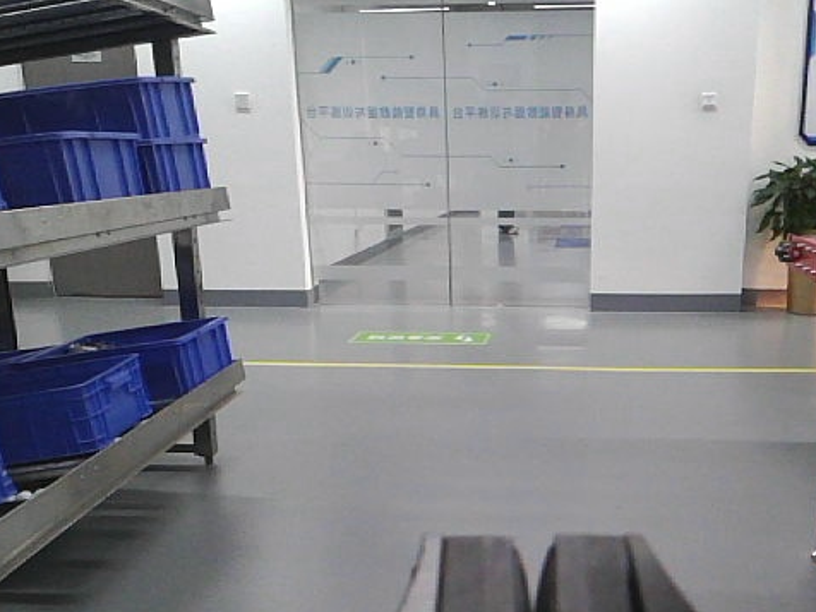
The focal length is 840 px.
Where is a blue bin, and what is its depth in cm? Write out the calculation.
Location: (62, 167)
Endpoints: (65, 133), (72, 201)
Apparent span = sqrt((72 - 65)^2 + (201 - 133)^2) = 68 px
Physical span ≈ 13.6 cm
Distance = focal length * physical span / apparent span = 840 * 13.6 / 68 = 168.0 cm
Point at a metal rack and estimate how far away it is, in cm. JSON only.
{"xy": [36, 21], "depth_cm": 216.1}
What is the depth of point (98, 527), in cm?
229.4
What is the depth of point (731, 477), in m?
2.608
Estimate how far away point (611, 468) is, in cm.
267.8
